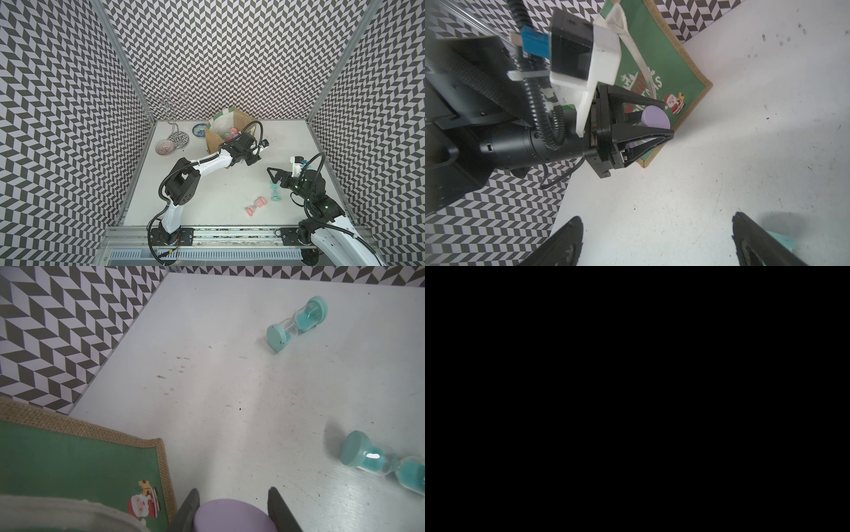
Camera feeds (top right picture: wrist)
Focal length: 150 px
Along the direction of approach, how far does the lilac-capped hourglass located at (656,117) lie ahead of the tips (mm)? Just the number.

129

